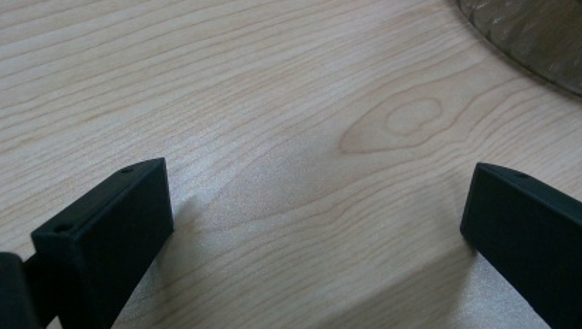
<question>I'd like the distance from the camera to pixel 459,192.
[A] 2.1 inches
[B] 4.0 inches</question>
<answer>[B]</answer>
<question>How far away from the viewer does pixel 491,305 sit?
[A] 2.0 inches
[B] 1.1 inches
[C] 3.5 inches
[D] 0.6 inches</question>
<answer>[C]</answer>
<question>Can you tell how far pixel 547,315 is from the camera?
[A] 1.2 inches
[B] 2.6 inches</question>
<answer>[B]</answer>
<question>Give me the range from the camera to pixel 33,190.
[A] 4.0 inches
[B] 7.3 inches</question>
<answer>[A]</answer>
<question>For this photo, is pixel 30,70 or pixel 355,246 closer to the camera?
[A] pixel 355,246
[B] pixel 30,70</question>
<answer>[A]</answer>
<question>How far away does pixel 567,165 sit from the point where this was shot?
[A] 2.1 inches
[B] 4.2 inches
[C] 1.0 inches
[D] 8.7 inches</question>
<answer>[B]</answer>
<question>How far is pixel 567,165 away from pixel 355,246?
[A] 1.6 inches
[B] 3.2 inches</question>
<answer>[B]</answer>
